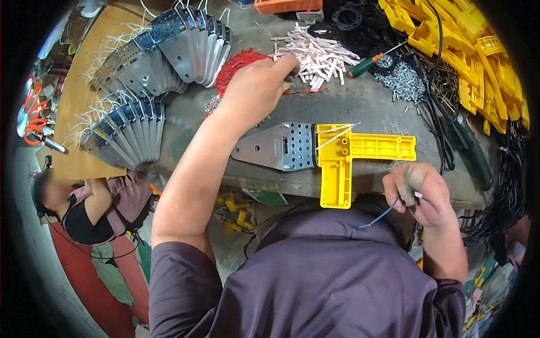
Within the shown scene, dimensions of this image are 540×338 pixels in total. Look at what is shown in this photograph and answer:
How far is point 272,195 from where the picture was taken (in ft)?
1.05

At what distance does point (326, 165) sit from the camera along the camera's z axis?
249mm

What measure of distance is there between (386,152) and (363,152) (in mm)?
36

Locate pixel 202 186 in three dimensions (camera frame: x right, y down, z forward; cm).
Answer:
(-9.8, 1.5, 22.4)

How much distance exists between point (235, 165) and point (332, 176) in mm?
157

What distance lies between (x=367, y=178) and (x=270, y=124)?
174 millimetres

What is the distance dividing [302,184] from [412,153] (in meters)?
0.18

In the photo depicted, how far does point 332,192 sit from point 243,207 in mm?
913

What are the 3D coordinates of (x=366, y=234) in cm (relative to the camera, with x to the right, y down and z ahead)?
(15.9, 9.9, 25.3)

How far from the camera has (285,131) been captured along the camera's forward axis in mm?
242

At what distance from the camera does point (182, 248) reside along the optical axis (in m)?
0.20

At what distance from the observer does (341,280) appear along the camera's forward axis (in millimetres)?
157

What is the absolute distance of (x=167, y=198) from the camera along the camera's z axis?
8.61 inches

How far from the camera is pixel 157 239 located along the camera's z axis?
0.21m

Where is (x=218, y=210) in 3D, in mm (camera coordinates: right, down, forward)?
(-386, 243, 1169)

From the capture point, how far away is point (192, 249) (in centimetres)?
22.0

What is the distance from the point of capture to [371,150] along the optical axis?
210 mm
